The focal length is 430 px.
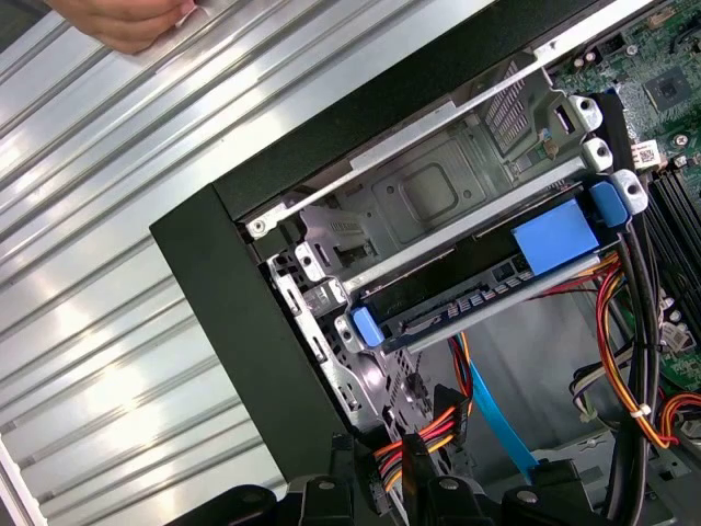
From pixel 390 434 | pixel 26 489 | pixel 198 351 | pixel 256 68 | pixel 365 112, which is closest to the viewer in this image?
pixel 365 112

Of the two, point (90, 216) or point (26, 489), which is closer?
point (90, 216)

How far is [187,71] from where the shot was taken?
0.35 meters

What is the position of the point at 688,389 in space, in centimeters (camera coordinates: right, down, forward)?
(22.9, 8.3, 29.1)

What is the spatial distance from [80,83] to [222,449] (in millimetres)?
338

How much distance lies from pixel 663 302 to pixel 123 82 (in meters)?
0.44

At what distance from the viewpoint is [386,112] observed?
15.8cm

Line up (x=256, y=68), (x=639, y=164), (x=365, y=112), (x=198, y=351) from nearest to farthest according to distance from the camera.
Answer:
(x=365, y=112)
(x=639, y=164)
(x=256, y=68)
(x=198, y=351)

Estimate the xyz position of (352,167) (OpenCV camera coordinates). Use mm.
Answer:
(1, -39, 170)

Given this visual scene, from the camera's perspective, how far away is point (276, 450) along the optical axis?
18.0cm

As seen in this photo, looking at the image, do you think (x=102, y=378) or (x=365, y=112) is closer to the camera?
(x=365, y=112)

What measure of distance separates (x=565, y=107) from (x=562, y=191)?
0.03m

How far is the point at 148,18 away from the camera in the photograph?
12.64 inches

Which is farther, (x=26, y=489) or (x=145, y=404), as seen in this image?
(x=26, y=489)

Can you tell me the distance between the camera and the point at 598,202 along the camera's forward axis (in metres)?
0.16

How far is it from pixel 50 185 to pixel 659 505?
50.6 centimetres

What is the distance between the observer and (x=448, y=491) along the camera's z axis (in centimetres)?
10.4

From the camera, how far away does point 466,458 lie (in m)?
0.33

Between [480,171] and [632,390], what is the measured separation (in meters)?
0.17

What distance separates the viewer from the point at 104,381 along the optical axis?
0.40 metres

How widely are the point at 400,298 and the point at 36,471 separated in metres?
0.44

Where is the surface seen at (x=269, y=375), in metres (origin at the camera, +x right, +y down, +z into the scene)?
(-0.033, 0.044, 0.178)

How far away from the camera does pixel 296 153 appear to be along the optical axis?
0.543 feet
